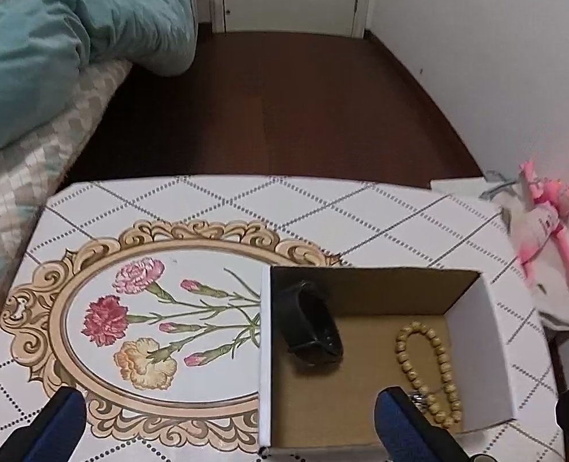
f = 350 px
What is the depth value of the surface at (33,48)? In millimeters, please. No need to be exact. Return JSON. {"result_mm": 345}
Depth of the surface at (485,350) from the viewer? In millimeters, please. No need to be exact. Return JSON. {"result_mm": 230}
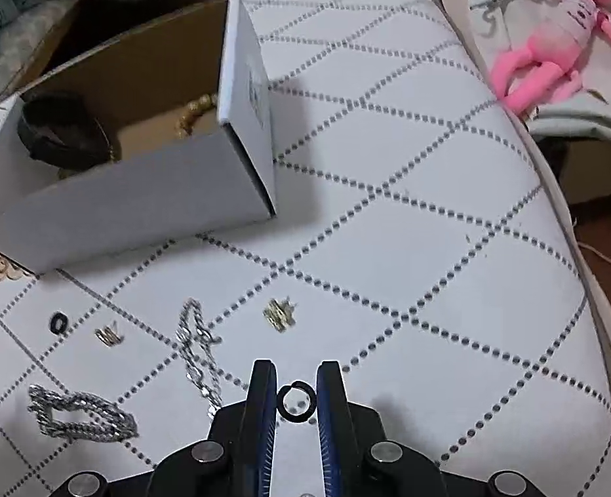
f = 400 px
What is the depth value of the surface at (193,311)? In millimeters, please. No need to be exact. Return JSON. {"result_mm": 194}
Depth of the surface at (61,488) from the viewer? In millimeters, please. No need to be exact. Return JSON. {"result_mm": 59}
